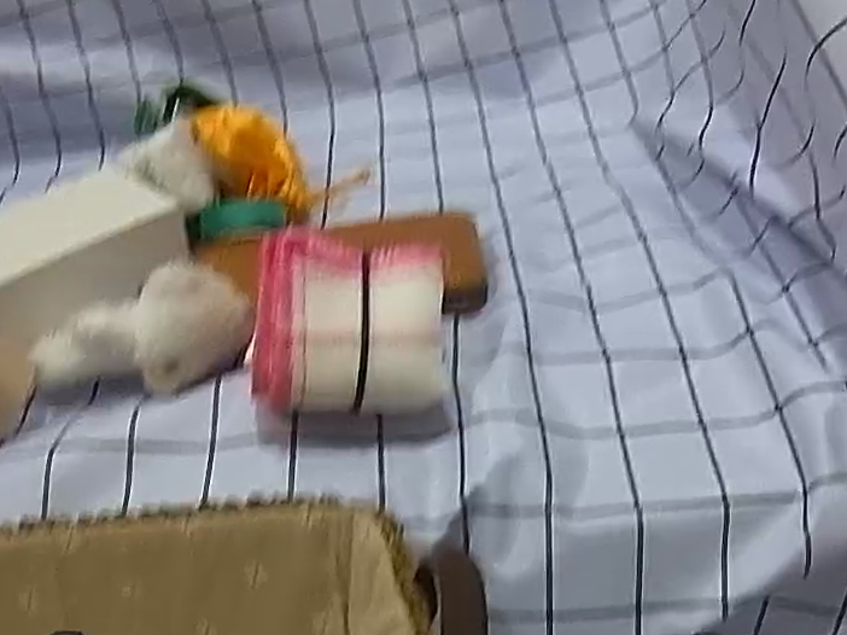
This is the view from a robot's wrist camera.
<question>Express, in the camera's frame, the shift needed to bring the white box at (87,243) to the location of the white fluffy toy at (188,325): left/right, up/down, forward/back.
a. 7 centimeters to the right, 5 centimeters down and 5 centimeters back b. 7 centimeters to the left, 5 centimeters up and 5 centimeters back c. 7 centimeters to the right, 5 centimeters up and 5 centimeters back d. 7 centimeters to the left, 5 centimeters down and 5 centimeters back</question>
<answer>a</answer>
<question>With the gripper fingers opening to 2 centimeters, is the white fluffy toy narrow enough to fit between them?
a. No b. Yes</question>
<answer>a</answer>
